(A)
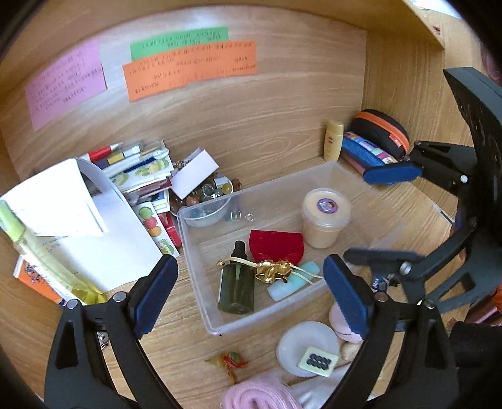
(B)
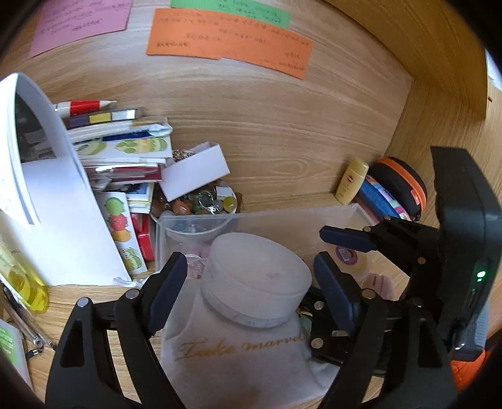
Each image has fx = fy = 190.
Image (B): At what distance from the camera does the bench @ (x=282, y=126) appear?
0.269 meters.
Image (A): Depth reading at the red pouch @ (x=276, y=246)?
0.259 meters.
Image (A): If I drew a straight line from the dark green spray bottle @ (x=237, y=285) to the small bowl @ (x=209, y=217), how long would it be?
0.107 meters.
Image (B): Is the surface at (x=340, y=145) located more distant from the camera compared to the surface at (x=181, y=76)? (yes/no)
Yes.
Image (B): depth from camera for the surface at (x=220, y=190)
0.233 meters.
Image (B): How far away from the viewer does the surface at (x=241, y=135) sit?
0.255 meters.
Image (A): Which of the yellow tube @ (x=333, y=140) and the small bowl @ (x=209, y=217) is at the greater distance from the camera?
The yellow tube.
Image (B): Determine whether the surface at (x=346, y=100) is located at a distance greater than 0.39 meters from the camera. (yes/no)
No.
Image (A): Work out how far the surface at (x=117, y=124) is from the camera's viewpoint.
0.219 meters.
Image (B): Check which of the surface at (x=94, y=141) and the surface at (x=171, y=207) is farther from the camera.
The surface at (x=171, y=207).
